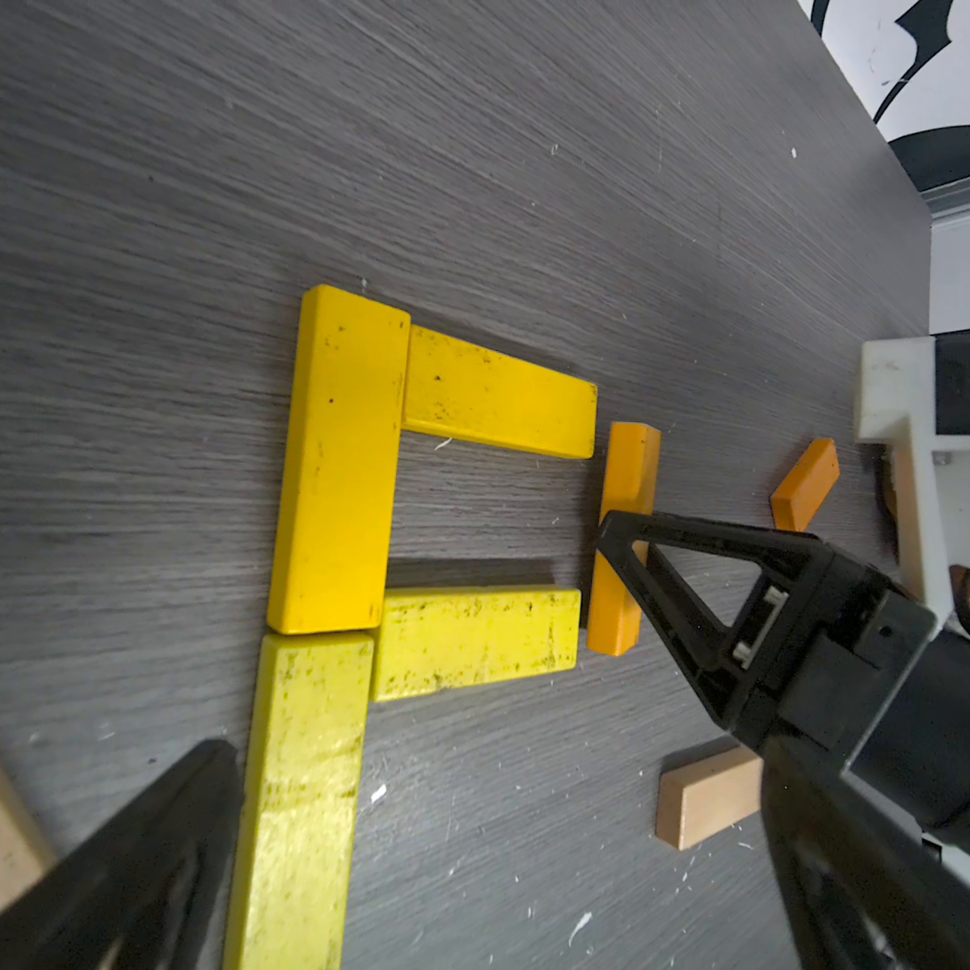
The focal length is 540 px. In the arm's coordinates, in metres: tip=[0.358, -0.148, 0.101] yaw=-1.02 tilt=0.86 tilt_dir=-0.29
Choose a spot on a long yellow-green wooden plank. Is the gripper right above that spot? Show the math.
Long yellow-green wooden plank: at (457, 638)
Spot straight below the gripper: (317, 676)
Gap right in the image ≈ 0.048 m
Gap up in the image ≈ 0.002 m
Image right, in the arm's axes = (cos(yaw), sin(yaw)) = (cos(-1.02), sin(-1.02)) = (0.523, -0.852)
Image up, in the arm's axes = (-sin(yaw), cos(yaw)) = (0.852, 0.523)
Move = gap right × image right + gap up × image up = 0.048 × (0.523, -0.852) + 0.002 × (0.852, 0.523) = (0.027, -0.040) m
New position = tip + move = (0.358, -0.148) + (0.027, -0.040) = (0.385, -0.188) m
Distance to move = √(0.027² + (-0.040)²) = 0.048 m
Lined up (within 0.02 m)? 0.048 ≥ 0.02, so no
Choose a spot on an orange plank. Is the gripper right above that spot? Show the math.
Orange plank: at (635, 439)
Spot straight below the gripper: (317, 676)
Gap right in the image ≈ 0.130 m
Gap up in the image ≈ 0.069 m
Image right, in the arm's axes = (cos(yaw), sin(yaw)) = (cos(-1.02), sin(-1.02)) = (0.523, -0.852)
Image up, in the arm's axes = (-sin(yaw), cos(yaw)) = (0.852, 0.523)
Move = gap right × image right + gap up × image up = 0.130 × (0.523, -0.852) + 0.069 × (0.852, 0.523) = (0.127, -0.075) m
New position = tip + move = (0.358, -0.148) + (0.127, -0.075) = (0.485, -0.223) m
Distance to move = √(0.127² + (-0.075)²) = 0.147 m
Lined up (within 0.02 m)? 0.147 ≥ 0.02, so no
